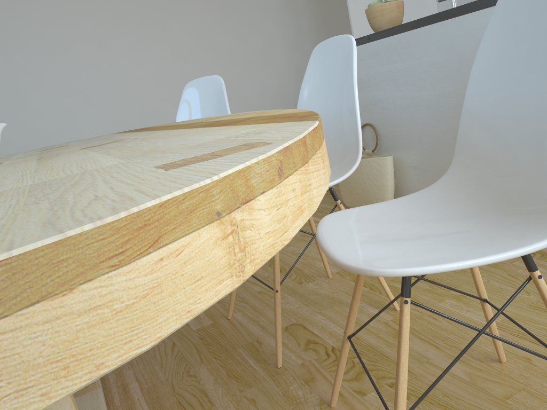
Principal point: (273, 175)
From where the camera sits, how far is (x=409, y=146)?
240 centimetres

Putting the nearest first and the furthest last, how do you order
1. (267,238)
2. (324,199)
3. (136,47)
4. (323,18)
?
(267,238) → (324,199) → (136,47) → (323,18)

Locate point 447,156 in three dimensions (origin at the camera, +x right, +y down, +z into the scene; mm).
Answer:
(806, -86, 2191)

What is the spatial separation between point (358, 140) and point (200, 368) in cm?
84

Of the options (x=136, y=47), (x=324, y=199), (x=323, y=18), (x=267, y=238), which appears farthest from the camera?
(x=323, y=18)

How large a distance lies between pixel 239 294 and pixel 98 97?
3079 mm

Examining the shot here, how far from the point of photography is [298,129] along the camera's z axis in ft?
1.46

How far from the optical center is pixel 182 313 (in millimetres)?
243

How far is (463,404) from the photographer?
1065 millimetres

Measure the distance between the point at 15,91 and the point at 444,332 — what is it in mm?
3983

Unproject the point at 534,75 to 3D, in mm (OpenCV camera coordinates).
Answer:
(481, -184, 871)

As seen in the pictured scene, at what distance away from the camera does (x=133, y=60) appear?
4452 millimetres

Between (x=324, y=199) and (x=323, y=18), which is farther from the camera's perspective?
(x=323, y=18)

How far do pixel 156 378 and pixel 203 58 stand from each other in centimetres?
378

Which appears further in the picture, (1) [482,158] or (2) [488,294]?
(2) [488,294]

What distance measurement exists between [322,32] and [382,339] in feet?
14.6

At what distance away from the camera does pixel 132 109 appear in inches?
176

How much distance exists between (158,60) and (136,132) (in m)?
3.33

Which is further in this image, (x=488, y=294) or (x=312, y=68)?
(x=312, y=68)

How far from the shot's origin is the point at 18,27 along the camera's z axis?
402 cm

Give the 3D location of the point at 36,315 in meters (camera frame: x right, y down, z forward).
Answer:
(-0.10, 0.06, 0.19)

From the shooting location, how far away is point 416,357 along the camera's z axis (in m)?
1.27

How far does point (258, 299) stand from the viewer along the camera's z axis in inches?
71.8
